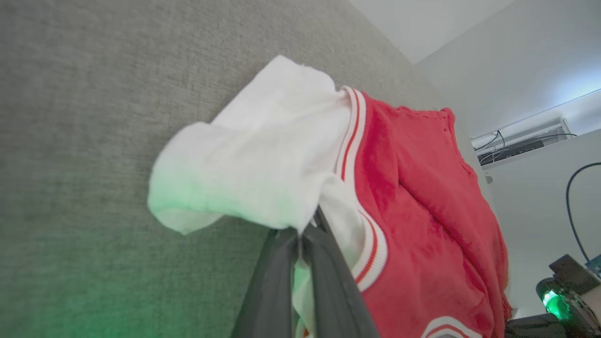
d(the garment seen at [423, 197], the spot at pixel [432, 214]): 0.02 m
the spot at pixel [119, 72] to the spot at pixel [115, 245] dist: 0.06 m
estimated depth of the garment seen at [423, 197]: 0.19 m
